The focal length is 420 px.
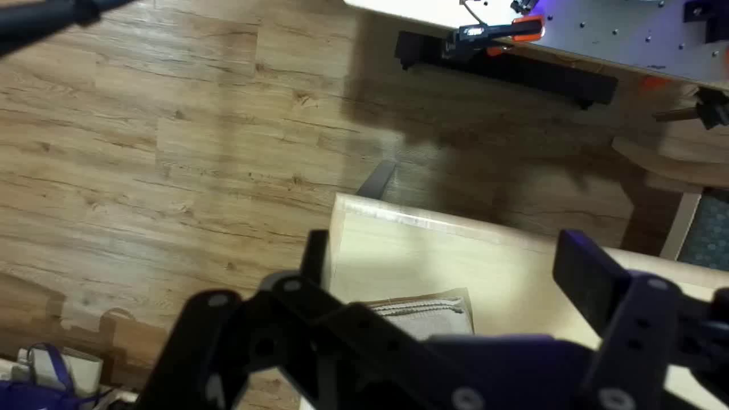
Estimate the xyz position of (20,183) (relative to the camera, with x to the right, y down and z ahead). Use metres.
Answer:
(-1.426, -0.093, 1.723)

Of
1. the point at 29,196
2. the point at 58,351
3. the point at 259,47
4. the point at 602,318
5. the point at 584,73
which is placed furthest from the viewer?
the point at 29,196

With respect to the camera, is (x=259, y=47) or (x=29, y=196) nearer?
(x=259, y=47)

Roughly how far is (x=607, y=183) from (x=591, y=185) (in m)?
0.051

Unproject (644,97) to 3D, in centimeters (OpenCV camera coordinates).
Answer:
(89.9, -35.2, 135.6)

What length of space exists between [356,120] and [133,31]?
88.4 centimetres

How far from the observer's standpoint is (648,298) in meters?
0.110

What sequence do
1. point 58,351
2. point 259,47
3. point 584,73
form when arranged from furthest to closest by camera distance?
point 58,351
point 259,47
point 584,73

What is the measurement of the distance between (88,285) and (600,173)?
2.057m

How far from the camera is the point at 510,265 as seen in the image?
670 millimetres

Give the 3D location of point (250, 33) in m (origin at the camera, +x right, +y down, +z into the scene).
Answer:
(-0.412, -0.609, 1.475)

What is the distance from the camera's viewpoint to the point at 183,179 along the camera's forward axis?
1.619 meters

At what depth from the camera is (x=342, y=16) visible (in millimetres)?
1427

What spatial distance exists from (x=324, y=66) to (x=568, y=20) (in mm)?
1011

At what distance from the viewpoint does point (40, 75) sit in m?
1.614

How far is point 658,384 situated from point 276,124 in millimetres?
1539

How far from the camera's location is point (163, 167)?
162.0cm

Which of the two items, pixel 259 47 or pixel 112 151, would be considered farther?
pixel 112 151

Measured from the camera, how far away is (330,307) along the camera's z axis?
0.105 meters

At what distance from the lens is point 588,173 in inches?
55.84

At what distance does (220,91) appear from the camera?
1.529 meters

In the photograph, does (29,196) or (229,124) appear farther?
(29,196)

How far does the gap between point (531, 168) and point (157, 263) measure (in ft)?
4.914
